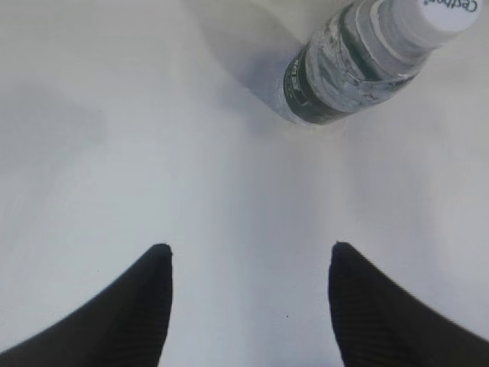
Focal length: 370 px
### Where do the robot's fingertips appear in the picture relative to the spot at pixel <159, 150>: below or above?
below

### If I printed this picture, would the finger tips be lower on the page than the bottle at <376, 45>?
yes

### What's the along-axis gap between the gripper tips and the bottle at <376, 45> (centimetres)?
~8.8 centimetres

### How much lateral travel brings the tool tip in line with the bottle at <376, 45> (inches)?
right 2.3 inches

